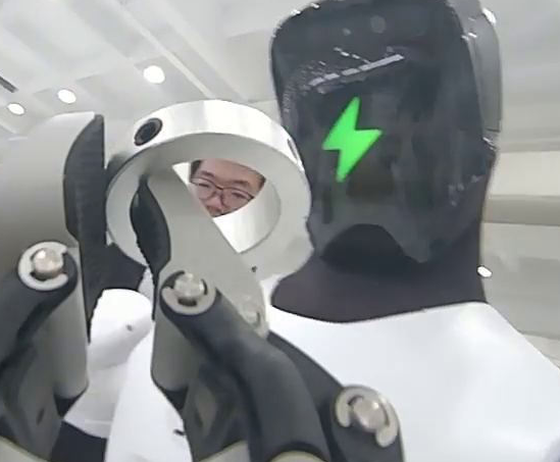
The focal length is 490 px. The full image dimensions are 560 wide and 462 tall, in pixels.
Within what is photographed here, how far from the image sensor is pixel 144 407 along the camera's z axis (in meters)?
0.34

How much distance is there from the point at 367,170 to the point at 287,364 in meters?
0.33

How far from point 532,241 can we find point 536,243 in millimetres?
61

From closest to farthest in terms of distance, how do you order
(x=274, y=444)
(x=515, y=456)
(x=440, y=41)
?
(x=274, y=444), (x=515, y=456), (x=440, y=41)

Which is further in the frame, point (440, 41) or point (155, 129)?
point (440, 41)

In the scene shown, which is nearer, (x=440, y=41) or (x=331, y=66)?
(x=440, y=41)

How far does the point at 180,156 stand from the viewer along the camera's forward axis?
118 millimetres

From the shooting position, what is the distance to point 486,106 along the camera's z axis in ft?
1.28

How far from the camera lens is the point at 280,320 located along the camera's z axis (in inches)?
14.36

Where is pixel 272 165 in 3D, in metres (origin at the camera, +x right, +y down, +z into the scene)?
(-0.001, -0.016, 0.125)

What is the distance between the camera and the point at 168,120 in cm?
11.9

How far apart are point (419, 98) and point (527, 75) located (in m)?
6.03

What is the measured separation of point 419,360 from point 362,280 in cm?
10.2

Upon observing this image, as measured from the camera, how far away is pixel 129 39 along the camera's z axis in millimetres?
5853

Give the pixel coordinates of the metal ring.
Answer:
(227,122)

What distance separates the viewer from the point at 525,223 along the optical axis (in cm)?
672.9

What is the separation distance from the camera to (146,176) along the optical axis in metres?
0.12

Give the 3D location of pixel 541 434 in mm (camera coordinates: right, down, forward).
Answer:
(124, 99, 293)
